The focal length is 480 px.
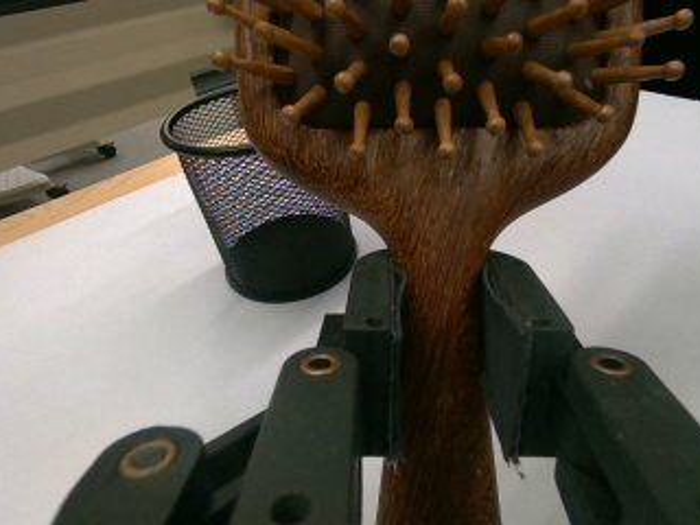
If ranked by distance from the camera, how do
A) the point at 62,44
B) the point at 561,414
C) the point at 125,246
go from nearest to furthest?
the point at 561,414, the point at 125,246, the point at 62,44

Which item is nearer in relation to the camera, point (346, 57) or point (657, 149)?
point (346, 57)

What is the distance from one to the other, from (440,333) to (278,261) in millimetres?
184

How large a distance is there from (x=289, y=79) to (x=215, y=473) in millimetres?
63

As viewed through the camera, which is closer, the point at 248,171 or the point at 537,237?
the point at 248,171

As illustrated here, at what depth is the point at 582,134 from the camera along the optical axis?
0.261ft

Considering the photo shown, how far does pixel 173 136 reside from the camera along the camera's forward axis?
0.235 m

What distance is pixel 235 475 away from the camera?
6.7 cm

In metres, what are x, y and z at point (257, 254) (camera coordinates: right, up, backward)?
(-0.049, 0.004, -0.258)

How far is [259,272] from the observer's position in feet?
0.870

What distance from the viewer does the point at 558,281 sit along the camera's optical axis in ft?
0.840

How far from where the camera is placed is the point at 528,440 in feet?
0.235

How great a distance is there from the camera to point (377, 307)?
7.7cm

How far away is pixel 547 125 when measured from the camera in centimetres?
8.0

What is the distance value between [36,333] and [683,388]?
335 mm

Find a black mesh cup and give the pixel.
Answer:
(259,197)

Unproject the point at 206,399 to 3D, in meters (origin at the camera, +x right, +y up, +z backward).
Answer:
(-0.067, -0.064, -0.228)

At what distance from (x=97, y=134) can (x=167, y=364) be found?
1.283 metres
